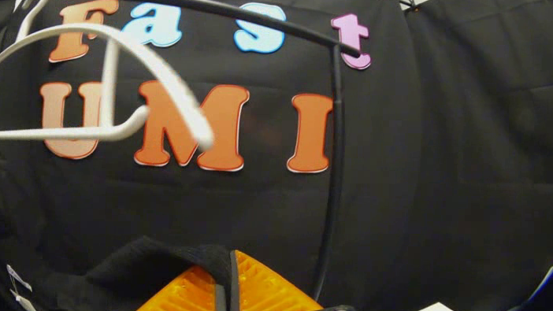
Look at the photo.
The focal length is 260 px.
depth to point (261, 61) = 0.909 m
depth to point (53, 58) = 0.649 m
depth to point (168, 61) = 0.810 m
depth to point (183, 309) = 0.080 m
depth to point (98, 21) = 0.683 m
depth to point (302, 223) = 0.951 m
